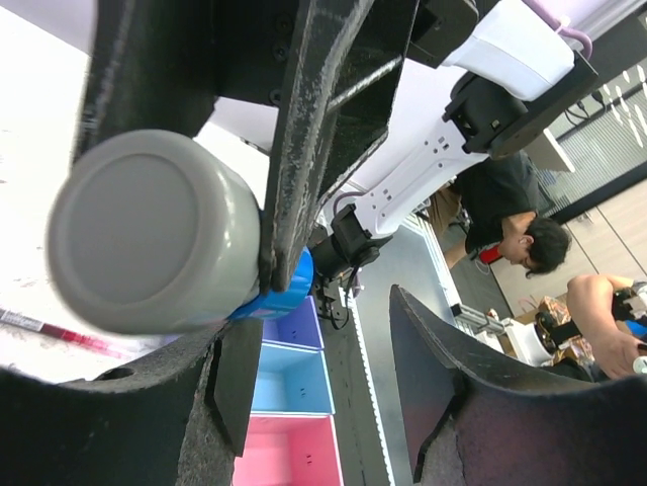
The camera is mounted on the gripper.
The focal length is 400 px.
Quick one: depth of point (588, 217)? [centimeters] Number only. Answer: 357.3
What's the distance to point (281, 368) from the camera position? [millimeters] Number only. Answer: 495
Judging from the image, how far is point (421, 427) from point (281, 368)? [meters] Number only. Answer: 0.420
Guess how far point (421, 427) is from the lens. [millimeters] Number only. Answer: 98
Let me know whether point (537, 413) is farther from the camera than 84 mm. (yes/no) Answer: no
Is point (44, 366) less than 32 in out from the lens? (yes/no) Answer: yes
